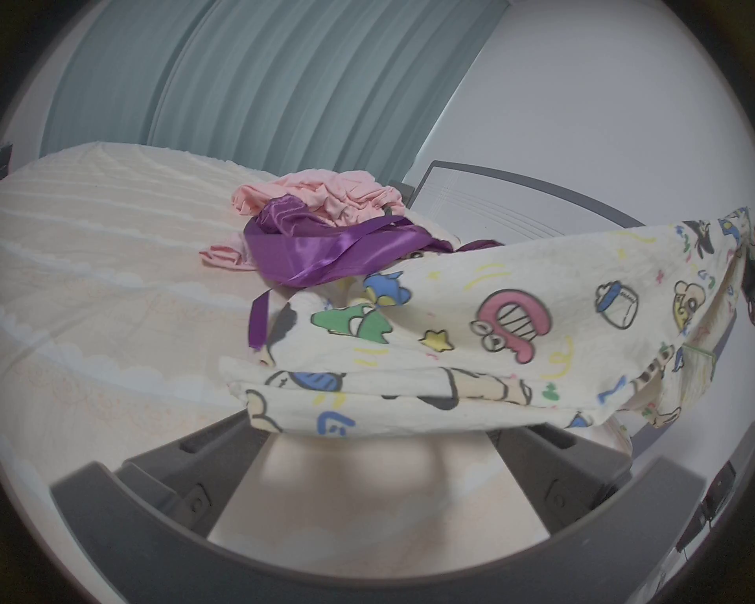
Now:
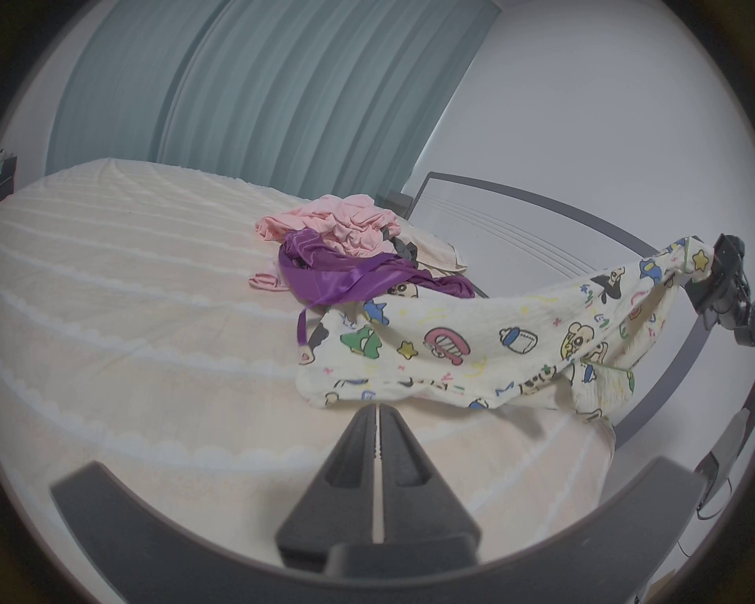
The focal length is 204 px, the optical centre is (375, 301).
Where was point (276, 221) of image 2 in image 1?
[254, 191]
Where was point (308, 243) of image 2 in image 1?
[289, 212]
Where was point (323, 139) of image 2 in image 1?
[321, 124]
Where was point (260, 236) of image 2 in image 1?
[235, 209]
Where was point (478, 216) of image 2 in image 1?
[486, 206]
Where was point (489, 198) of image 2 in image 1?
[498, 187]
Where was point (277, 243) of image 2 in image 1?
[253, 216]
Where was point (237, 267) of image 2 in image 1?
[193, 240]
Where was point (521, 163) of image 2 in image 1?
[532, 152]
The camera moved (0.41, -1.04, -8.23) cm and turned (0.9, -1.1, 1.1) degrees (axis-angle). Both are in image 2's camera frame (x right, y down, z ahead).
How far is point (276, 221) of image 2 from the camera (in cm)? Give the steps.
In image 1: (254, 191)
Lens distortion: too large to triangulate
Depth by eye ≈ 35.9 cm
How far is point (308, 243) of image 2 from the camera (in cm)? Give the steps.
In image 1: (289, 212)
Lens distortion: too large to triangulate
Depth by eye ≈ 32.6 cm
